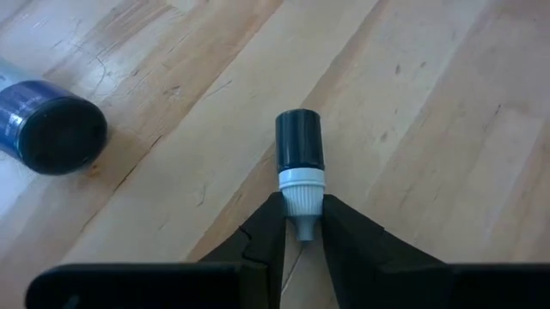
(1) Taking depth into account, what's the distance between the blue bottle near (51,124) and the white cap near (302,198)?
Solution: 0.101 m
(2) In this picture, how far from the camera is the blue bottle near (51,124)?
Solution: 0.107 m
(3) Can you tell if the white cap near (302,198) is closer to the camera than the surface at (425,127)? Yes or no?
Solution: yes
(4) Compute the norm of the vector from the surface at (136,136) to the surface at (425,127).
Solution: 0.131 m
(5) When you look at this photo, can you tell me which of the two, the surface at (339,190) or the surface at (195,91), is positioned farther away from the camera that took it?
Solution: the surface at (195,91)
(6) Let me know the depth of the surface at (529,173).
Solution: 0.110 m
